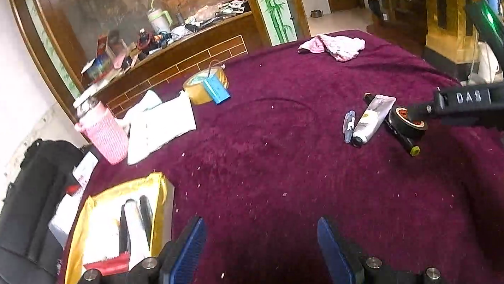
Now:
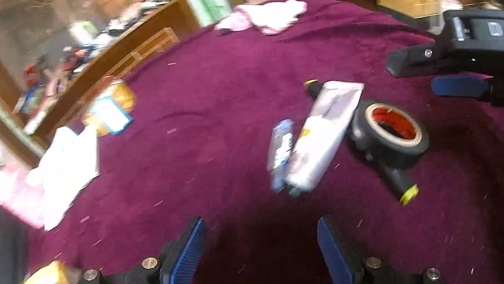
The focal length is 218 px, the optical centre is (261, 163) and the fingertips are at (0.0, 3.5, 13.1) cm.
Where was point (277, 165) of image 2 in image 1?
[348, 129]
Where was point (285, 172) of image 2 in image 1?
[352, 132]
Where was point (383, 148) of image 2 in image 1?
[403, 125]
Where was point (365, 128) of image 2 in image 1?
[395, 117]
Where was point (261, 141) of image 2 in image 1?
[336, 120]
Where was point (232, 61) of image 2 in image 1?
[313, 73]
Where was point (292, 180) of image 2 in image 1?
[357, 134]
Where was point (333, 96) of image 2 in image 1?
[379, 102]
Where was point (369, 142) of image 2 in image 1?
[396, 122]
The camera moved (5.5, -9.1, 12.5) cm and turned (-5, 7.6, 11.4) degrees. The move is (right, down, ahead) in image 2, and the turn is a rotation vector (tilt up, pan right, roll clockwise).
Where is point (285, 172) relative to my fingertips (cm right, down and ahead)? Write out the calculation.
In image 1: (352, 132)
Lens distortion: small
Without the rotation = (352, 132) rotated by (5, -7.6, -11.4) degrees = (312, 100)
Disparity in y = 100 - 172 = -72 px
Pixels from centre = 100 - 163 = -63 px
Depth = (focal length * move down - pixels from centre * move ahead) / disparity = (218 * (-9.1) - (-63) * 12.5) / (-72) = (-1983.8 - (-787.5)) / (-72) = -1196.3 / (-72) = 16.6 cm
Right of the camera = (x - centre x) * depth / focal length = (285 - 261) * 16.6 / 218 = 1.8 cm
Down from the camera = (y - centre y) * depth / focal length = (172 - 163) * 16.6 / 218 = 0.7 cm
Offset = (right, down, depth) - fingertips = (1.8, 0.7, 16.6) - (0.0, 3.5, 13.1) = (1.8, -2.8, 3.5) cm
Would the fingertips close on that exact spot? no
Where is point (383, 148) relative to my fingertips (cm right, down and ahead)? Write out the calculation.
In image 1: (403, 125)
Lens distortion: too large to triangulate
Depth by eye: about 12.1 cm
Right of the camera: about 7.6 cm
Down from the camera: about -0.9 cm
Offset = (right, down, depth) - fingertips = (7.6, -0.9, 12.1) - (0.0, 3.5, 13.1) = (7.6, -4.4, -1.0) cm
Would the fingertips close on that exact spot? no
